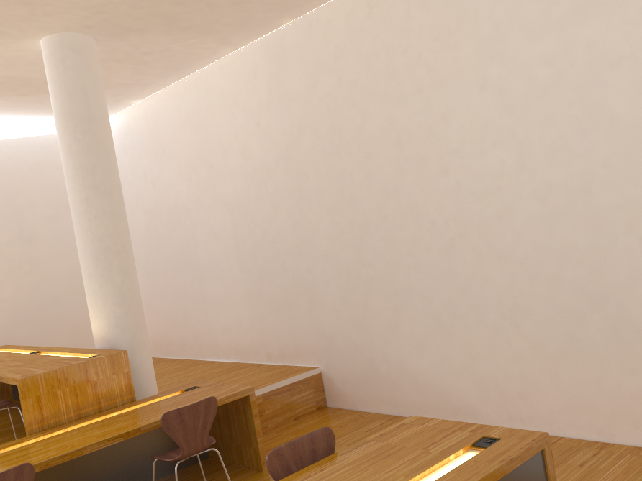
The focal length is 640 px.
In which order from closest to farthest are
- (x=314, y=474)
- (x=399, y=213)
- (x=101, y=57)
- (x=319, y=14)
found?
(x=314, y=474), (x=399, y=213), (x=319, y=14), (x=101, y=57)

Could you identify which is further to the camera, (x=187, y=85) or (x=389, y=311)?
(x=187, y=85)

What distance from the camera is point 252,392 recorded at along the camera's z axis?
452 cm

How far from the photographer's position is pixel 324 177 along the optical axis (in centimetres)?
553

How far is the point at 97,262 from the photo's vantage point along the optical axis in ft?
17.0

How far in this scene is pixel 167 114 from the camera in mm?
7386

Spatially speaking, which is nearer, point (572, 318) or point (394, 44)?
point (572, 318)

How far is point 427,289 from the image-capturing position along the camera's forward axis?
4841 millimetres

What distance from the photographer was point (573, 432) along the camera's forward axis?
4082mm

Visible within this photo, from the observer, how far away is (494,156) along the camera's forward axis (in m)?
4.25

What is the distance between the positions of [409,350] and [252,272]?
6.89ft

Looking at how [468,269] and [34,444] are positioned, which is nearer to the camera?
[34,444]

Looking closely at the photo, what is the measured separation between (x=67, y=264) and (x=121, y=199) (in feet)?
10.7

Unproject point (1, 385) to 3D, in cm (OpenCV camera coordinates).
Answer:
(-348, 159, 706)

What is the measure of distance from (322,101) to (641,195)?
2.75 metres

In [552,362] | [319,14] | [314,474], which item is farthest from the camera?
[319,14]

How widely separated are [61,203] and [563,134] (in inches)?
254

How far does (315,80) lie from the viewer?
5.45 metres

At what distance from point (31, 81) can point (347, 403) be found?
440cm

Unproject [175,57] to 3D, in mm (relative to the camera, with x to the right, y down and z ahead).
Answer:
(-1405, -1772, 6206)

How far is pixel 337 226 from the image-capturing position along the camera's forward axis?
216 inches

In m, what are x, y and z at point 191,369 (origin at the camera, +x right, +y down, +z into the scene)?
(-1.41, 1.41, 7.01)

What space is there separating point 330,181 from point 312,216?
0.41m
